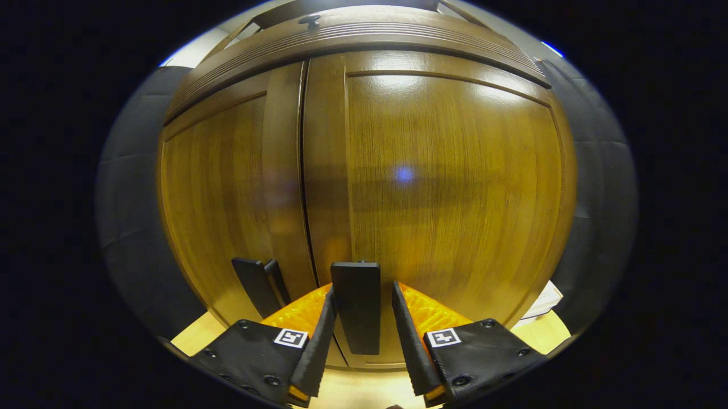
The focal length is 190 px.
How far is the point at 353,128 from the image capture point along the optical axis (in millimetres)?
116

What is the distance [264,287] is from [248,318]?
152 mm

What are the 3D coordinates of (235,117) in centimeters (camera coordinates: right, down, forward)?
(-11.9, -9.4, 11.5)

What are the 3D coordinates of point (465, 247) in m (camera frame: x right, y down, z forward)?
(0.082, 0.036, 0.130)

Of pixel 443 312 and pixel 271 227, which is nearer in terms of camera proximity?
pixel 443 312

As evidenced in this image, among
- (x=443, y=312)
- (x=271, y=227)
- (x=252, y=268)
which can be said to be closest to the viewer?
(x=443, y=312)

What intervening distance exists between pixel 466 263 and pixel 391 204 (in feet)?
0.29

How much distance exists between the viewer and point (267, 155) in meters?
0.12

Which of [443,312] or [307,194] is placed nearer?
[443,312]

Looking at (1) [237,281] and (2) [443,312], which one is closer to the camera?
(2) [443,312]

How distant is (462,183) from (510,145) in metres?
0.06

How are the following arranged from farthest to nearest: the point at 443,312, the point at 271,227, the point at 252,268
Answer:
the point at 271,227
the point at 252,268
the point at 443,312

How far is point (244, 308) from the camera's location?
0.17m

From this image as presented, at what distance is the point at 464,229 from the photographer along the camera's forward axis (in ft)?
0.41

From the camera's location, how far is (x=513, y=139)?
0.10m

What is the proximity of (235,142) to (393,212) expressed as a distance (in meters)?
0.15

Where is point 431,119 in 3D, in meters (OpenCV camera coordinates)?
(0.047, -0.072, 0.109)

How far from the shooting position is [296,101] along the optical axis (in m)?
0.11

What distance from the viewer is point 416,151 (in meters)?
0.12

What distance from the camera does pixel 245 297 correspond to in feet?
0.53

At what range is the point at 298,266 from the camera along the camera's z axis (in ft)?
0.47

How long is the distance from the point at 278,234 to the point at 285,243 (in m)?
0.01

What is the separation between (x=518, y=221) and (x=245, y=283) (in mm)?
236
